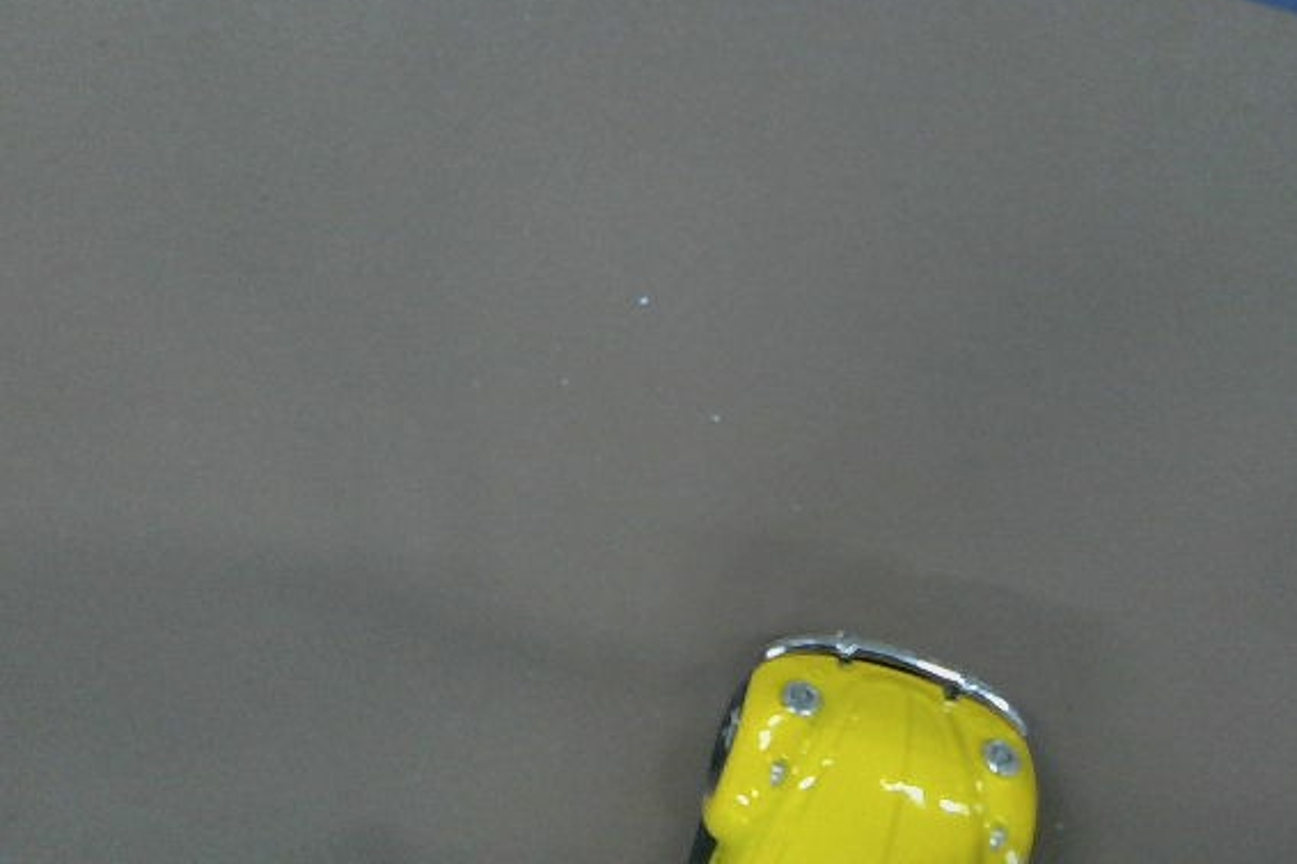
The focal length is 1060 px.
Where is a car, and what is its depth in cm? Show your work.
Pixel: (862, 750)
Endpoints: (713, 748), (1027, 748)
Size in the image = 1027 − 713 = 314 px
True size ≈ 4.8 cm
Distance = focal length × true size / size in the image = 1060 × 4.8 / 314 = 16.2 cm
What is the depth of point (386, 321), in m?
0.175
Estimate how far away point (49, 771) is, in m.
0.180
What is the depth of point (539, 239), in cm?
17.4
